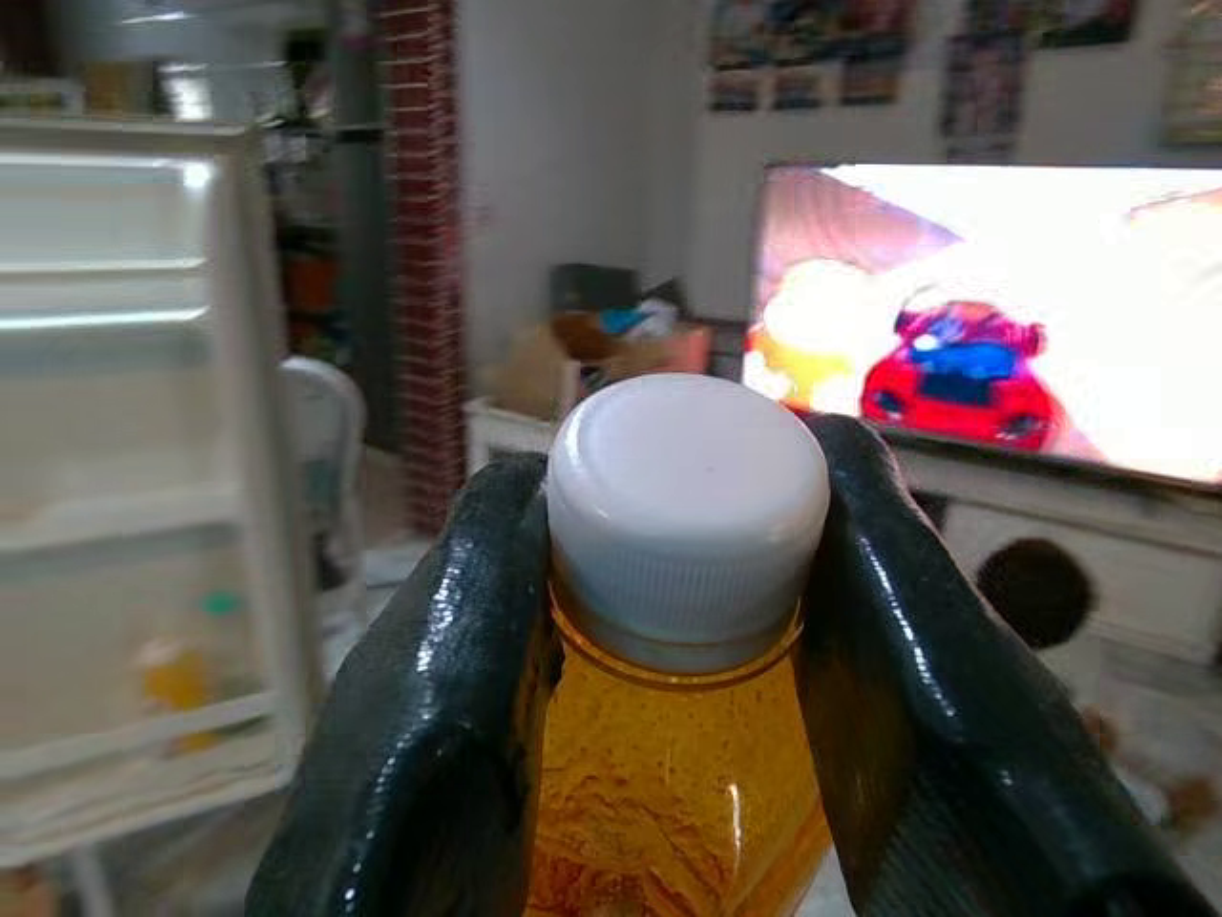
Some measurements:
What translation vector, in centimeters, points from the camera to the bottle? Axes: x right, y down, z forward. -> (0.8, 4.2, 9.1)
